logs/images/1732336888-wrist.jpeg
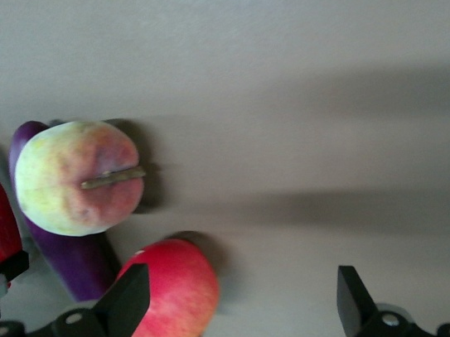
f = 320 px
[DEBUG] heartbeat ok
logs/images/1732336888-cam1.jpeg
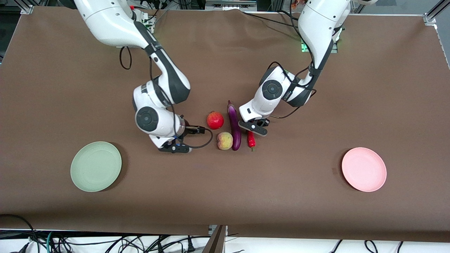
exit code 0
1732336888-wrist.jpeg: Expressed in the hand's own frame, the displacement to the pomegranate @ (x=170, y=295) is 5.5 centimeters left, 4.2 centimeters down and 4.9 centimeters forward.
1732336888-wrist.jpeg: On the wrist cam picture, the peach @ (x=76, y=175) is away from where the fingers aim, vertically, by 4.4 centimeters up.
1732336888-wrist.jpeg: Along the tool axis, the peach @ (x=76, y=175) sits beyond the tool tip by 4.0 centimeters.
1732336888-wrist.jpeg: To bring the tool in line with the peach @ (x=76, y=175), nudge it left.
